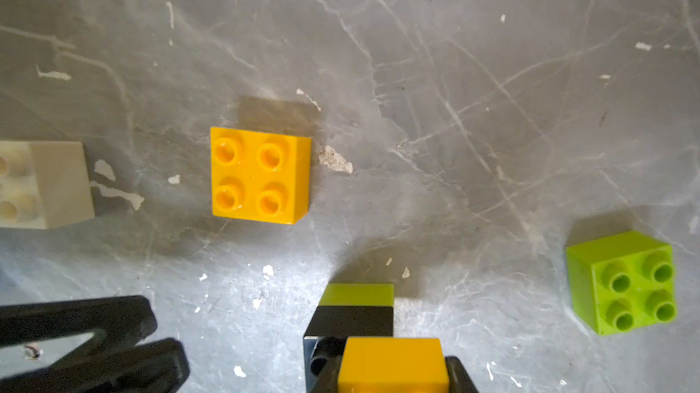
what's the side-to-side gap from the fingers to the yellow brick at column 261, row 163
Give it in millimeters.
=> left by 47 mm
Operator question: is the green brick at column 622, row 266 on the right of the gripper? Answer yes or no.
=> yes
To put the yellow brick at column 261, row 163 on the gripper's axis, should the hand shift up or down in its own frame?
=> up
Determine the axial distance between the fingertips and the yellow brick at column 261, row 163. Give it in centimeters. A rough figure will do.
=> 4 cm
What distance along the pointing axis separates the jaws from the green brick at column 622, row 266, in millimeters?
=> 31 mm
